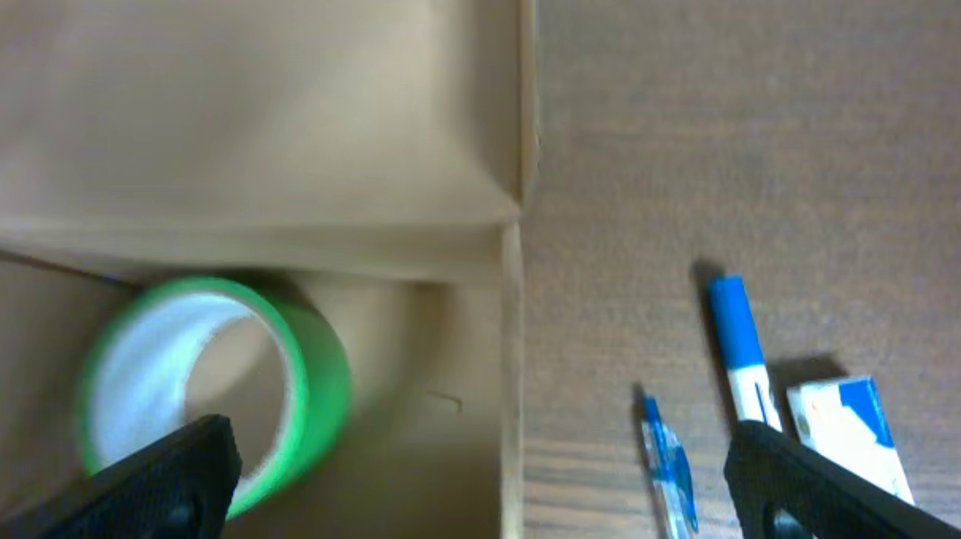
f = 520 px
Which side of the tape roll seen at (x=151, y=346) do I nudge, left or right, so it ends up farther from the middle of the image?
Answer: Right
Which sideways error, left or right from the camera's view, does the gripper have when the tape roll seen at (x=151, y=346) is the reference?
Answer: Right
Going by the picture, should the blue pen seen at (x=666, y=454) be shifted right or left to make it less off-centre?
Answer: Left
